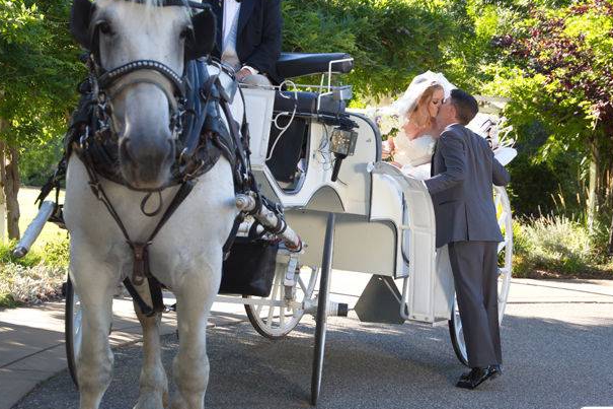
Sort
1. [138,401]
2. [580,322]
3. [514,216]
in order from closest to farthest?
[138,401]
[580,322]
[514,216]

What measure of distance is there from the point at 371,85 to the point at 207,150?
9.14 metres

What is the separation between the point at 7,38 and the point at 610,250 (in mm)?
10568

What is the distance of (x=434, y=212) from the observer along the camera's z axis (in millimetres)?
5957

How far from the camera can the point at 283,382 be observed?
5898mm

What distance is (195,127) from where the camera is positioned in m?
3.46

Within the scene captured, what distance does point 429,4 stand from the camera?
1271 cm

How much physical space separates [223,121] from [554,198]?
53.2 feet

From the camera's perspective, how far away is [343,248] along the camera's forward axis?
6.07 metres

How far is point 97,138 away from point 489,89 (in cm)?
1253

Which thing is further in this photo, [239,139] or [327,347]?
[327,347]

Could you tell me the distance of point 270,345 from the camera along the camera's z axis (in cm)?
715

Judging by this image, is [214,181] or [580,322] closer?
[214,181]

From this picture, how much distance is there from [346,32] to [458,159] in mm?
4823

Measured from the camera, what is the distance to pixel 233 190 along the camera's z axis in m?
3.81

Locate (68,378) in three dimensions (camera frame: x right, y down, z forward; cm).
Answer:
(-148, 108, 559)

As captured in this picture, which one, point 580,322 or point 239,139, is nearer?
point 239,139

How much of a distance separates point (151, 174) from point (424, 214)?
3.22 m

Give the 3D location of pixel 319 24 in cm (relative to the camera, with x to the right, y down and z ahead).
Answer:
(16, -213, 1053)

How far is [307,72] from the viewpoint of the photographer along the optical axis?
5368 millimetres

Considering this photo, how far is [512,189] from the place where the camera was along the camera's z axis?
1900 centimetres

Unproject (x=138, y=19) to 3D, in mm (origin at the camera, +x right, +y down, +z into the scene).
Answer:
(-600, -658, 3166)

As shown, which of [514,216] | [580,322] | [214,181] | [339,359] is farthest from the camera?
[514,216]
